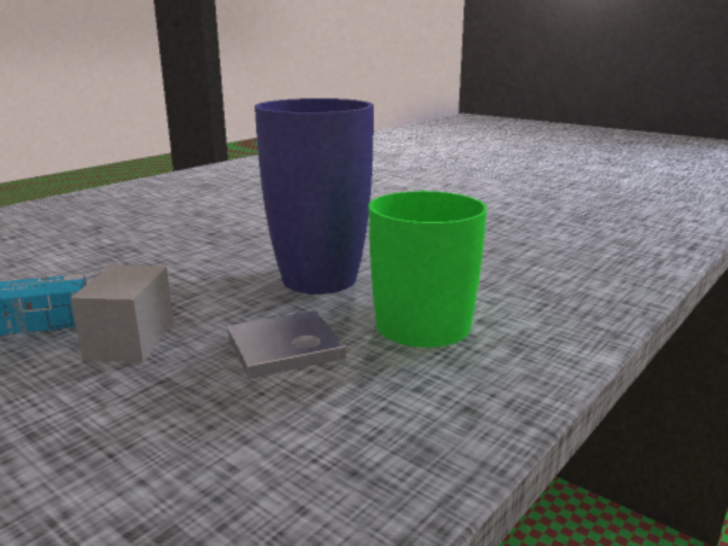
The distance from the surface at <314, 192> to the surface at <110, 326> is 16.9 centimetres.
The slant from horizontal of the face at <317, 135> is 90 deg.
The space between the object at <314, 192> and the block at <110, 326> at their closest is 9.0 centimetres.
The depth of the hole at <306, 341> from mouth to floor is 0.3 centimetres.
